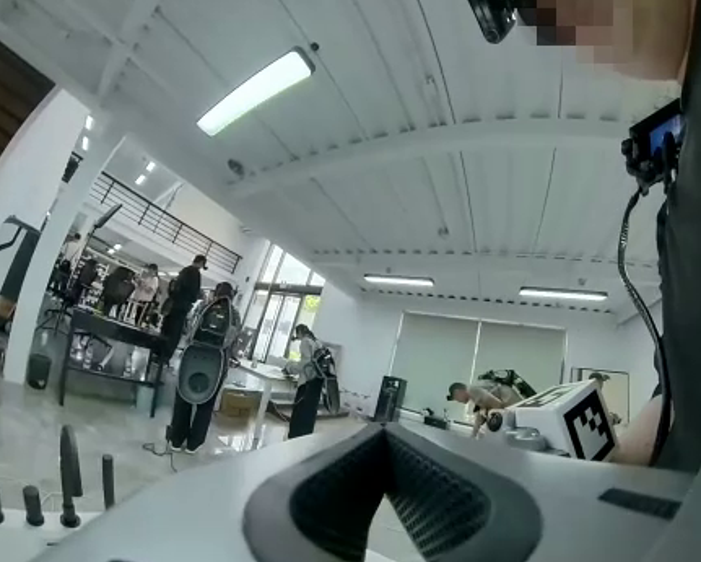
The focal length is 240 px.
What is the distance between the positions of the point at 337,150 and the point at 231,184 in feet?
5.779

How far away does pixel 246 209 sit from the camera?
134.80 inches

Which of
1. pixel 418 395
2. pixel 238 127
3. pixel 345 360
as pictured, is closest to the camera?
pixel 238 127

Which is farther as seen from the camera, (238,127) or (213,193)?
(213,193)

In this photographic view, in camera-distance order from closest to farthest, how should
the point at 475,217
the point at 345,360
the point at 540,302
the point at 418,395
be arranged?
the point at 475,217
the point at 540,302
the point at 418,395
the point at 345,360

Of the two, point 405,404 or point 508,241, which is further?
point 405,404

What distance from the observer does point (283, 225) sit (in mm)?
3874

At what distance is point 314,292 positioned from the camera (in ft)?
16.376

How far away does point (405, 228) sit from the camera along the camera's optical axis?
309.1cm

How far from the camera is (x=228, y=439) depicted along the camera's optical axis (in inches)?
91.42

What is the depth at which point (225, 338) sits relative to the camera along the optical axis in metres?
1.856

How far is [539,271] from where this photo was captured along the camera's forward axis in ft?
8.525

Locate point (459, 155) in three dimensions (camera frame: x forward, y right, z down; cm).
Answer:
(182.5, 87.6, -106.4)

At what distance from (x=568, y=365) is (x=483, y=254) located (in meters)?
2.962

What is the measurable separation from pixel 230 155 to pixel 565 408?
10.786 feet

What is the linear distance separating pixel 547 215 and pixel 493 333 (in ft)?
9.800

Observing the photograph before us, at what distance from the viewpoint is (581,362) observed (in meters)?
3.249

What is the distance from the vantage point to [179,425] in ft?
5.658

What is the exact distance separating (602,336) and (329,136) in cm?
551.2

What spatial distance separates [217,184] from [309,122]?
175.5 cm

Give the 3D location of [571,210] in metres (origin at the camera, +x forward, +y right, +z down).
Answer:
(1.799, 2.098, -0.735)

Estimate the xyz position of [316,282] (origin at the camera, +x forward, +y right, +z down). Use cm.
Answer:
(504.5, -70.0, 2.9)

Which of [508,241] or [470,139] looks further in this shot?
[508,241]
